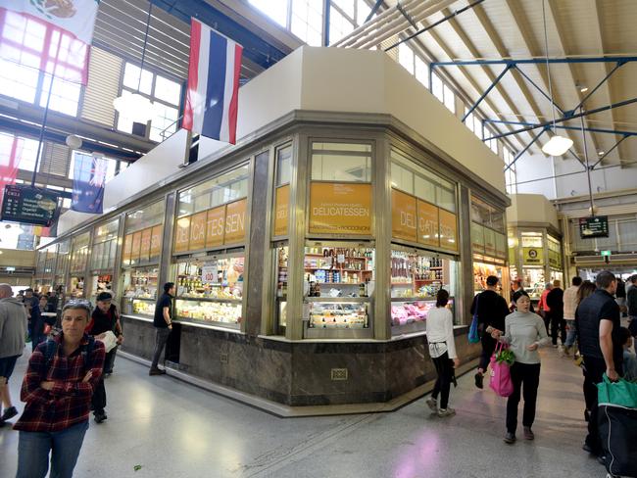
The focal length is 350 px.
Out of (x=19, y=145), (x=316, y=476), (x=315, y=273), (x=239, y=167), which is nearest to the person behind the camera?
(x=316, y=476)

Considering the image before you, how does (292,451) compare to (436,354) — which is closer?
(292,451)

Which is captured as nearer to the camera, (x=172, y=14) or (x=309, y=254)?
(x=309, y=254)

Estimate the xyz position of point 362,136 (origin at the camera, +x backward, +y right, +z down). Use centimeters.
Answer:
(-543, 68, -159)

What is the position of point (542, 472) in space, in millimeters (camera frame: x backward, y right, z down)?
(-3084, 1977, 2063)

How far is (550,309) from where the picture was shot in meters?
9.34

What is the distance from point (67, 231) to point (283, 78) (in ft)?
52.7

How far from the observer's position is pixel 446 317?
4.48 metres

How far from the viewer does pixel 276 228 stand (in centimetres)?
547

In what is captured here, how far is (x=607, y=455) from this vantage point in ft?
9.55

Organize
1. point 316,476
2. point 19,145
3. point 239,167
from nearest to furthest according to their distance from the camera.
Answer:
point 316,476, point 239,167, point 19,145

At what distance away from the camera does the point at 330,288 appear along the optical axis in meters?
5.32

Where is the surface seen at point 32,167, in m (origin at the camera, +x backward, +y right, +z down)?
(-16.91, -13.82, -3.44)

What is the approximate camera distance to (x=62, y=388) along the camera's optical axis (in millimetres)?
2105

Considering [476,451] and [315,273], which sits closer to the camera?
[476,451]

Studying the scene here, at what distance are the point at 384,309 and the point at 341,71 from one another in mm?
3719

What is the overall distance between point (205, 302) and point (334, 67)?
498 cm

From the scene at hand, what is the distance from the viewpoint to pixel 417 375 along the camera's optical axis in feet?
18.2

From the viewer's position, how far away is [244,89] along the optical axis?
6.57m

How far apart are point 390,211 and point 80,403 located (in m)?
4.33

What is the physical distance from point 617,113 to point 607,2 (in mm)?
6503

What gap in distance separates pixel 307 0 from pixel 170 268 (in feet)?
23.5

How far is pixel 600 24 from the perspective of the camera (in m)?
8.70
